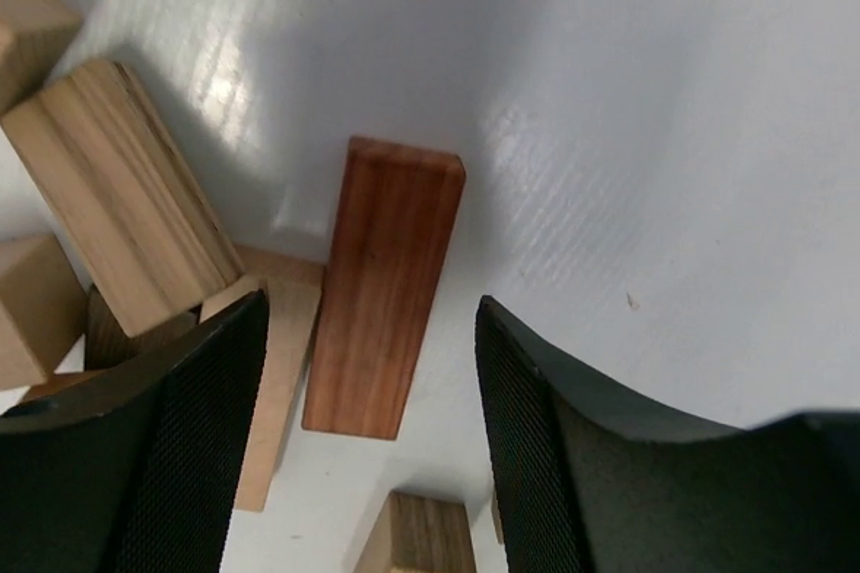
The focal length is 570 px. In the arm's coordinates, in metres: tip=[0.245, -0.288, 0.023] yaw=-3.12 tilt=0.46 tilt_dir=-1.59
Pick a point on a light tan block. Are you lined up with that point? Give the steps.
Light tan block: at (5, 303)
Where the gripper would land: (367, 301)
Gap right in the picture ≈ -0.087 m
Gap up in the picture ≈ 0.006 m
Picture right, in the arm's axes = (cos(yaw), sin(yaw)) = (cos(-3.12), sin(-3.12)) = (-1.000, -0.022)
Picture up, in the arm's axes = (-sin(yaw), cos(yaw)) = (0.022, -1.000)
Move = gap right · picture right + gap up · picture up = -0.087 · (-1.000, -0.022) + 0.006 · (0.022, -1.000) = (0.087, -0.004) m
New position = tip + move = (0.245, -0.288) + (0.087, -0.004) = (0.332, -0.292) m
Distance to move = √(0.087² + (-0.004)²) = 0.087 m
Lined up (within 0.02 m)? 0.087 ≥ 0.02, so no
